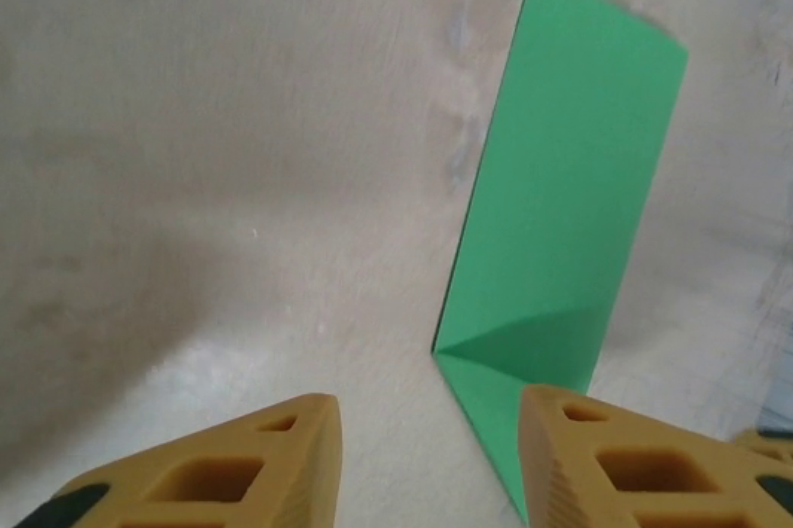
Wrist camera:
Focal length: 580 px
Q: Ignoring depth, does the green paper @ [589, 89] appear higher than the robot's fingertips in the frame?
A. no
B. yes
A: B
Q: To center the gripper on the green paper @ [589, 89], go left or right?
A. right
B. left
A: A
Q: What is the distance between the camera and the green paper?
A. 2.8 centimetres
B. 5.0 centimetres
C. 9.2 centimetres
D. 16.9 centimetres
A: D
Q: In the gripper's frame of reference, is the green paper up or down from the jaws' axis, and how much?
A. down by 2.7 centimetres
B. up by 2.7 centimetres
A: B
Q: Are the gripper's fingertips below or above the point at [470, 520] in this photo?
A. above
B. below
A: A
